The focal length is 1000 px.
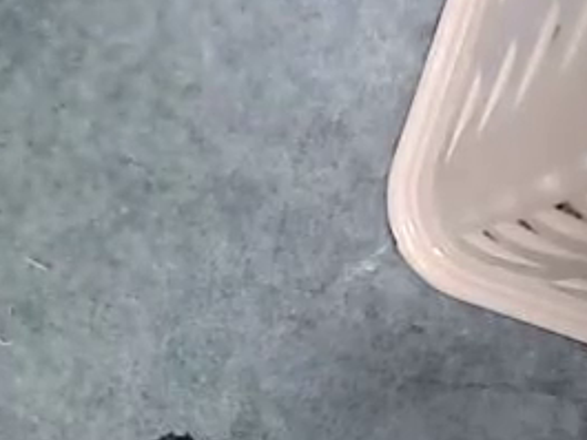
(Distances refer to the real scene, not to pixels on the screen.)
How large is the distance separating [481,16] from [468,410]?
0.07m

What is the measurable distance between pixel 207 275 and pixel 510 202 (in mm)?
63

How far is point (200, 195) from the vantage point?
0.597 feet

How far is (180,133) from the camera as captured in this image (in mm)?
183

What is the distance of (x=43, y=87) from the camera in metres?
0.18

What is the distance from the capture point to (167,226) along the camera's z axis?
180 mm

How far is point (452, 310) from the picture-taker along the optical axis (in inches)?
7.27

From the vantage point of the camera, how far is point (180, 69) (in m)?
0.18

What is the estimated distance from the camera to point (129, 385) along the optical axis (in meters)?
0.18

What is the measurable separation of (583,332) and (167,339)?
7.6 cm

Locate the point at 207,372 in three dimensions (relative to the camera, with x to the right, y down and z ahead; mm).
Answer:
(-15, 27, 178)

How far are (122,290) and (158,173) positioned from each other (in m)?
0.02

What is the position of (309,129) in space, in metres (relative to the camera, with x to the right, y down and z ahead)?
(0.003, -0.016, 0.186)

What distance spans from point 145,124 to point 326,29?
3.8 centimetres

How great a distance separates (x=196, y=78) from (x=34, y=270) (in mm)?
45

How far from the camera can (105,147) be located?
0.594ft

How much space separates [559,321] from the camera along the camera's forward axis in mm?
185

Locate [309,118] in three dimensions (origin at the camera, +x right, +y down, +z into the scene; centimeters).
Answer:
(0.3, -1.8, 18.6)
